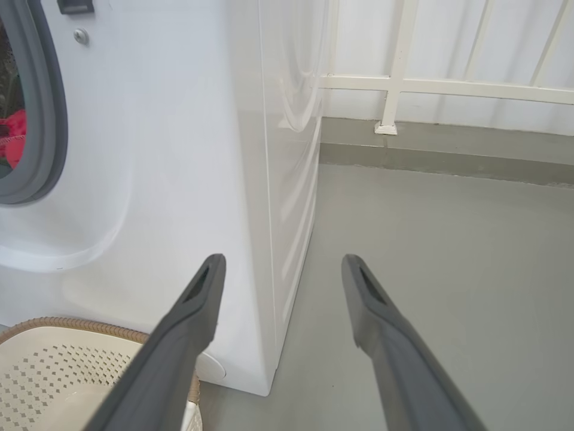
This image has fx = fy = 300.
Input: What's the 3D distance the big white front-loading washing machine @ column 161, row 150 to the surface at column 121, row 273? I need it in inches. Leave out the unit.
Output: 6.4
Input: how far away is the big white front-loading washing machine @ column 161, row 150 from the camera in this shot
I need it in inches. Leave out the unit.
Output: 7.4
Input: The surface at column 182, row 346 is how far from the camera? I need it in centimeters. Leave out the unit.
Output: 6.8
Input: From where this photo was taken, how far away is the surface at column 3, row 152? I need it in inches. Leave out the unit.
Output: 11.7
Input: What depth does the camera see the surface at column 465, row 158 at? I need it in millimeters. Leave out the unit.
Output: 943
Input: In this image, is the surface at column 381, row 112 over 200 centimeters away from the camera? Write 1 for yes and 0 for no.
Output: 0
